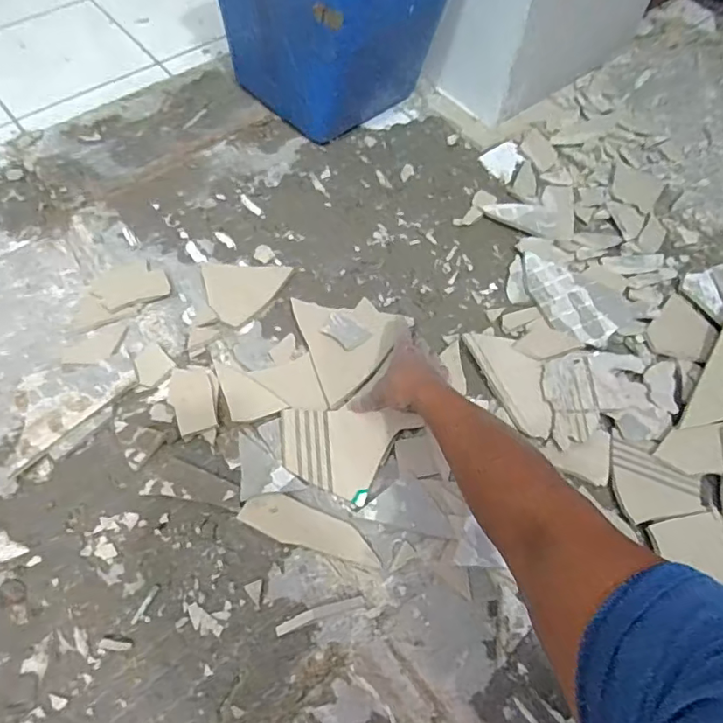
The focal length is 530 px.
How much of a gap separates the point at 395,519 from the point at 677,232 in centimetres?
70.9

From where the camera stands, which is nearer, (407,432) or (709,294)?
(407,432)

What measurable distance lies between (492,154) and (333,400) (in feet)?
1.943

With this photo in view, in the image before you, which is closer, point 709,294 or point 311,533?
point 311,533

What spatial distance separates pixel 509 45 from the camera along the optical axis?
90.9cm

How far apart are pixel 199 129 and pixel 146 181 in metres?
0.157

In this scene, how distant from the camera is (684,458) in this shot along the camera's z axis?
695mm

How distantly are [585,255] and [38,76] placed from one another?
1094 millimetres

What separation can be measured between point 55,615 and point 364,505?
1.212 feet

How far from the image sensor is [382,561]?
2.091 ft

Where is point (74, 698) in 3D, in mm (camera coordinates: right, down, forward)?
(-302, 356, 556)

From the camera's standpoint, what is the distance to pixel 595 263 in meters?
0.874

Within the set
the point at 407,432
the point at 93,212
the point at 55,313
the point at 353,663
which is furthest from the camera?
the point at 93,212

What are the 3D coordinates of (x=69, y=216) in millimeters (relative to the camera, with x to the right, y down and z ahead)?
(-483, -239, 886)

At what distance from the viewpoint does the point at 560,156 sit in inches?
39.45

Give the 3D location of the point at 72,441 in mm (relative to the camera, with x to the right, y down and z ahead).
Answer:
(-374, 103, 690)

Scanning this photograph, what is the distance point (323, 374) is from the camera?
73.8cm

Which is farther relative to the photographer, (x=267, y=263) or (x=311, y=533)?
(x=267, y=263)

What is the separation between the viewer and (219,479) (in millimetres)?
673

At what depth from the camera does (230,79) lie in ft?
3.505

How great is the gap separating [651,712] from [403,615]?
413mm

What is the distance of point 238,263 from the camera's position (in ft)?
2.804

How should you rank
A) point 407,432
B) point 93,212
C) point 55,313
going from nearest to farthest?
point 407,432, point 55,313, point 93,212
